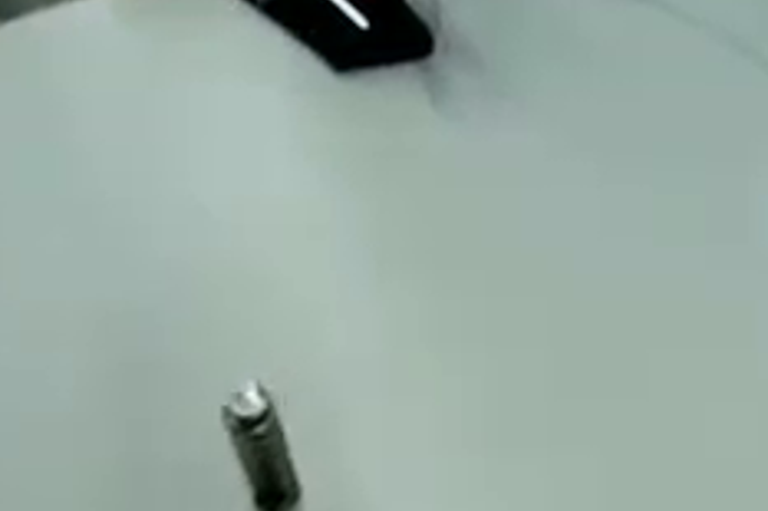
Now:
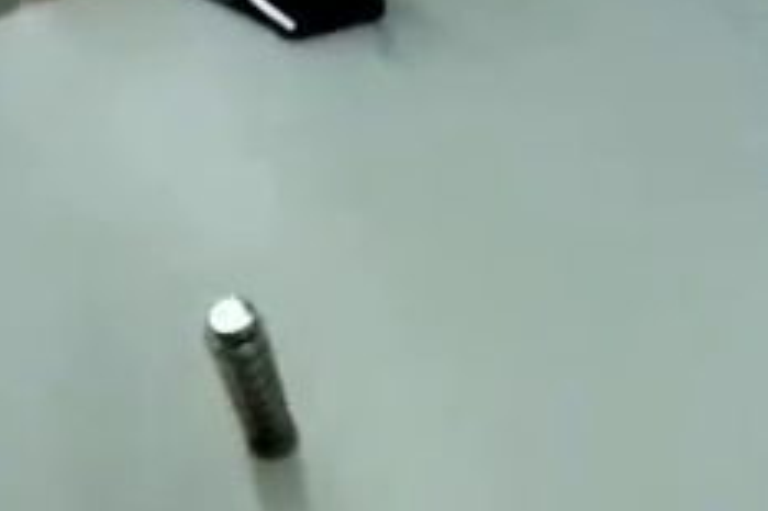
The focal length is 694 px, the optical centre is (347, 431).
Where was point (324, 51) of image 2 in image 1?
[372, 86]
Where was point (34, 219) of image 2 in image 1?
[75, 236]
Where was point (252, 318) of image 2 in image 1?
[266, 403]
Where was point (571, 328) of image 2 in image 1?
[571, 412]
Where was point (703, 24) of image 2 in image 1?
[749, 91]
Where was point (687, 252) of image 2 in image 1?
[695, 342]
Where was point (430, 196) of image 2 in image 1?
[455, 260]
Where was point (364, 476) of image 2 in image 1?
out of view
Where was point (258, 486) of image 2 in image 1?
out of view
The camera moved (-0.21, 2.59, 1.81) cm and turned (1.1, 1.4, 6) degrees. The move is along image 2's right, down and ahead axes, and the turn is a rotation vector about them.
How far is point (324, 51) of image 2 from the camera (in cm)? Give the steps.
Same point in image 1: (372, 86)
Lens distortion: too large to triangulate
Depth by eye ≈ 36.2 cm
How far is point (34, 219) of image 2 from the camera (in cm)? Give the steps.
Same point in image 1: (75, 236)
Lens distortion: too large to triangulate
Depth by eye ≈ 29.8 cm
